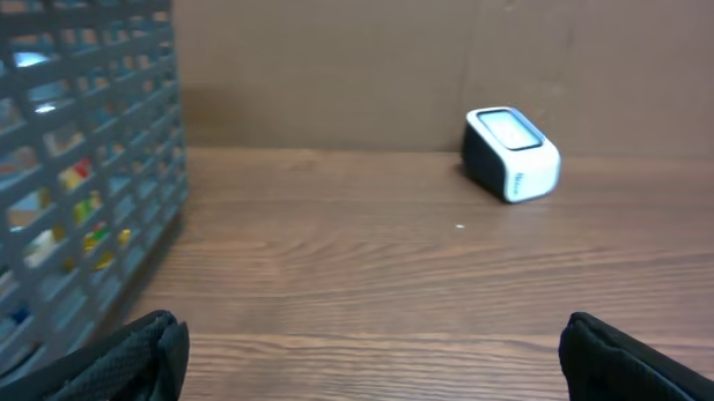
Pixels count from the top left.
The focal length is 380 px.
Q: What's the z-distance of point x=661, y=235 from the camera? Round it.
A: Approximately 43 cm
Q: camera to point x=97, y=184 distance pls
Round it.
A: Approximately 24 cm
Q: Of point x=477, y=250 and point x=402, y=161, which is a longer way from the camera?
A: Point x=402, y=161
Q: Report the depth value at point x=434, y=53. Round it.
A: Approximately 55 cm
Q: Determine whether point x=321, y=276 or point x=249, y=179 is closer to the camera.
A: Point x=321, y=276
